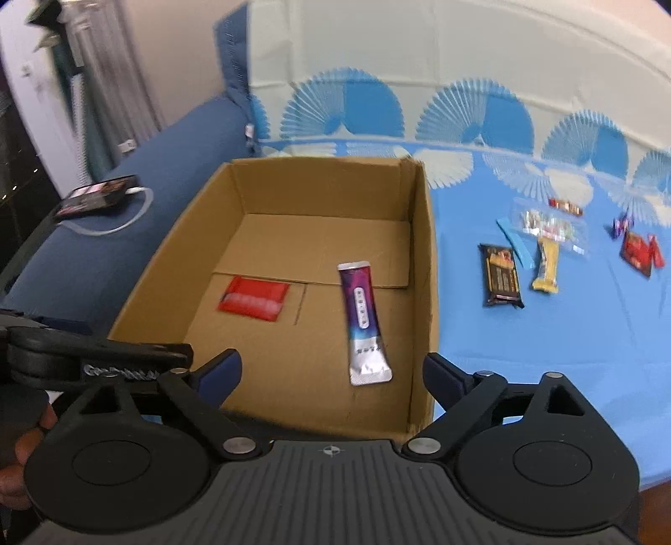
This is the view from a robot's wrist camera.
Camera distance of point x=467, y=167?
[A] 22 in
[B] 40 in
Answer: [A]
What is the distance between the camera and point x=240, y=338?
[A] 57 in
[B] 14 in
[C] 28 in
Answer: [B]
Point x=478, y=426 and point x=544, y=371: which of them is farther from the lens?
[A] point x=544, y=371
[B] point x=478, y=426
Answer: [A]
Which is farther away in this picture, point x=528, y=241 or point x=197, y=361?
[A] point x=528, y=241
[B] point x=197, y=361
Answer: [A]
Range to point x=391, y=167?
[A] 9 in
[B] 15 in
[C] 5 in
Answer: [B]
